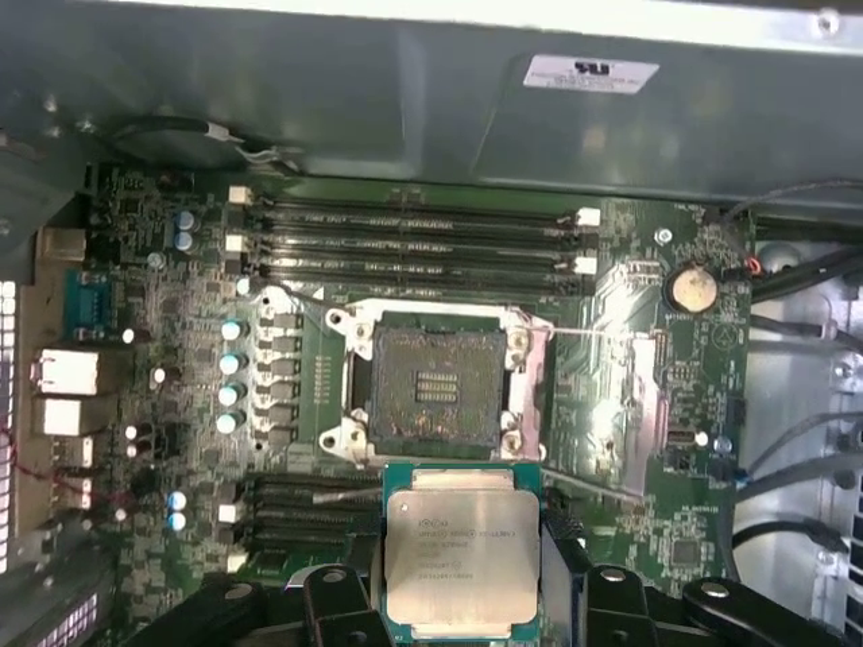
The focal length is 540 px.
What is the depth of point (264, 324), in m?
0.242
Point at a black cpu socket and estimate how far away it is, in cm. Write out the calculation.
Position in the image: (436, 380)
Edge pixels: (372, 383), (503, 390)
Size in pixels = sqrt((503 - 372)^2 + (390 - 383)^2) = 131 px
True size: about 5.9 cm
Depth = focal length * true size / size in pixels = 540 * 5.9 / 131 = 24.3 cm
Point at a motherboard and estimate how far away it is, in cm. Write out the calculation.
Position in the image: (318, 330)
Edge pixels: (117, 398), (739, 430)
Size in pixels = sqrt((739 - 117)^2 + (430 - 398)^2) = 623 px
True size: about 29.0 cm
Depth = focal length * true size / size in pixels = 540 * 29.0 / 623 = 25.1 cm
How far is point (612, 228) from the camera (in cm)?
24.6
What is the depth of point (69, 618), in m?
0.214
